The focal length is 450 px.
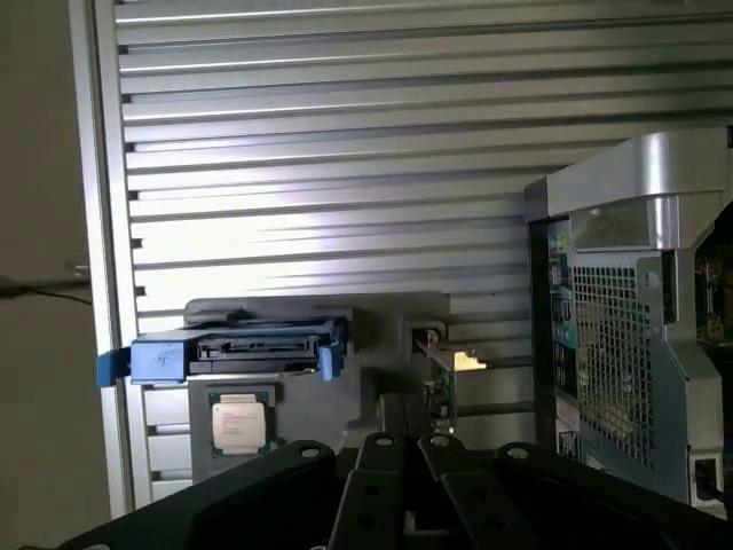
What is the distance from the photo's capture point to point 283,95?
37.5 cm

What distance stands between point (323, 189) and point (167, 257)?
143 millimetres

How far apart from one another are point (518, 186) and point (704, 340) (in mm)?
198

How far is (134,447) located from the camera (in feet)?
1.26

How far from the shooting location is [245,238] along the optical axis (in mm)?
378

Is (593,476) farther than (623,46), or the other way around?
(623,46)

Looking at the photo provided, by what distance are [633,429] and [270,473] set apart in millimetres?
246

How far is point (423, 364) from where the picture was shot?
37.5 centimetres

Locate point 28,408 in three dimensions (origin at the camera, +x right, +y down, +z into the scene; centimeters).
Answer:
(-94.3, 35.9, 124.3)

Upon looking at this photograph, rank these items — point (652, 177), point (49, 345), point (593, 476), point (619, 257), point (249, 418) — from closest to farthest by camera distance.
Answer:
point (593, 476) → point (652, 177) → point (619, 257) → point (249, 418) → point (49, 345)

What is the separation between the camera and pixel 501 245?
381 millimetres

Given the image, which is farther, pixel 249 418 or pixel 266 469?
pixel 249 418

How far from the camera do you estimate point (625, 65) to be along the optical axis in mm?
376

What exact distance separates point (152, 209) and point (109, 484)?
23.9 centimetres

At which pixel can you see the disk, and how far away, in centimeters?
(230,350), 22.6 centimeters

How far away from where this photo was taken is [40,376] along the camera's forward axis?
123.9cm

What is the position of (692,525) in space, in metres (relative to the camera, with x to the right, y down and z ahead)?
(0.056, 0.042, 0.076)

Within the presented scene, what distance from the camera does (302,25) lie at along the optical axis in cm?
37.4
